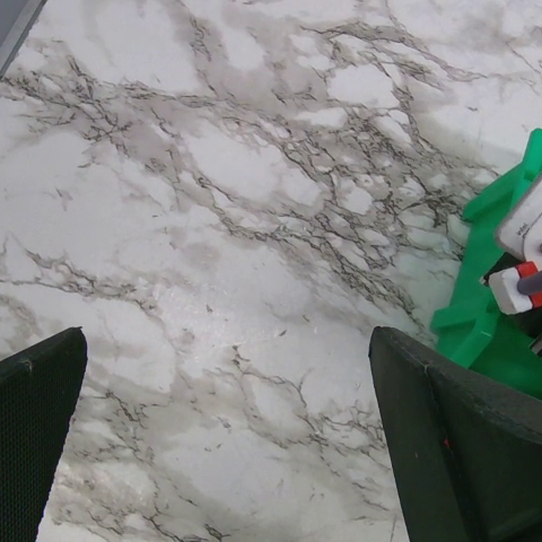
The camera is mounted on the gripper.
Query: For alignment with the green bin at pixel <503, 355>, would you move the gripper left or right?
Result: right
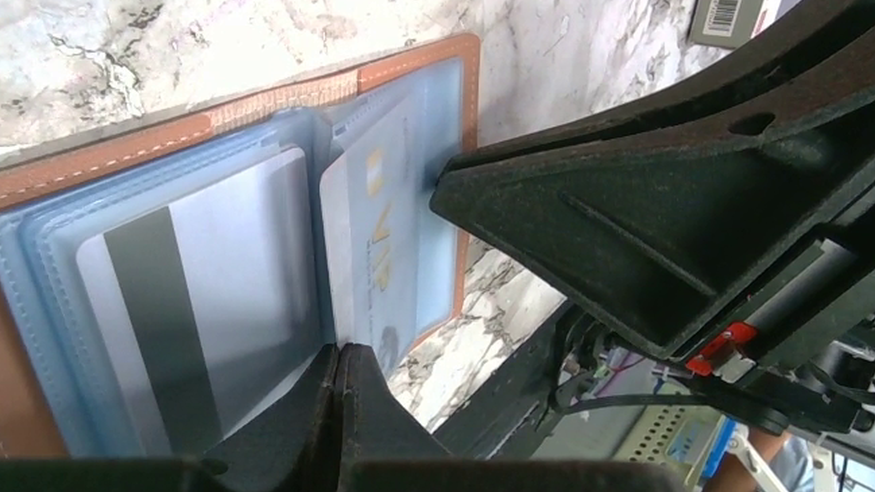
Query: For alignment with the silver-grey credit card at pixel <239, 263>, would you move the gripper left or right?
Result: left
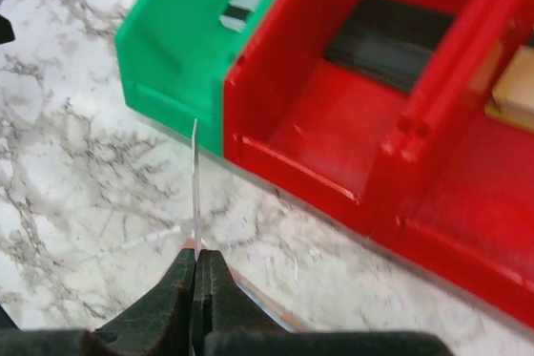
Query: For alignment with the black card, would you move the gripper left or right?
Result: right
